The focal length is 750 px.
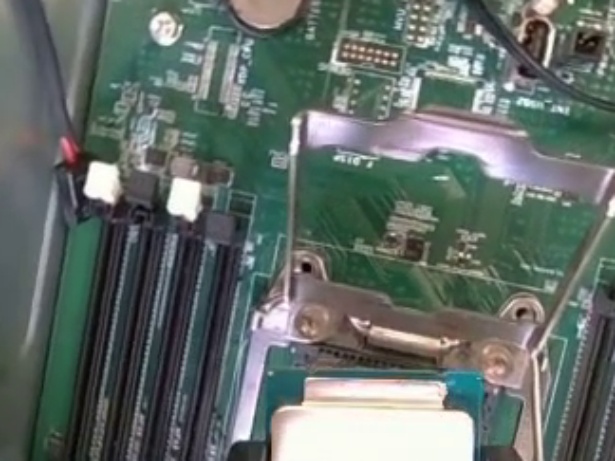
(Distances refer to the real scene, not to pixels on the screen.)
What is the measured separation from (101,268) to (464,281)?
0.093 metres

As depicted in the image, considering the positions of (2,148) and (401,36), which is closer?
(2,148)

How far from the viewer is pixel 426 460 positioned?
14.0cm

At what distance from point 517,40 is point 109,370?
130 mm

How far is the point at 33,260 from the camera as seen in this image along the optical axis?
0.620 ft

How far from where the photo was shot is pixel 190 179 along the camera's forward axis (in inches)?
7.63

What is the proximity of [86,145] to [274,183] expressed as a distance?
5.1 cm

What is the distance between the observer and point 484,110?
186 mm

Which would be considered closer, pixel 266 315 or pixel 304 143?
pixel 304 143

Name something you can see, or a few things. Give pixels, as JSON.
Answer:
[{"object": "motherboard socket", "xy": [279, 363]}]

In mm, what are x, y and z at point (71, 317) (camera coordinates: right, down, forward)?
(-63, 23, 199)

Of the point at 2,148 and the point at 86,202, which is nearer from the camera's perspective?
the point at 2,148

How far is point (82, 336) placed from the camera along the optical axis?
0.648ft

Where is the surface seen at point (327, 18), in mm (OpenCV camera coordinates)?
(5, -53, 189)

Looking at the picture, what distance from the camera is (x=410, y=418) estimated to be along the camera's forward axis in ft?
0.464

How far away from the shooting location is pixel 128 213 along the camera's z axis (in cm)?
18.6

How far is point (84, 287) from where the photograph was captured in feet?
0.649
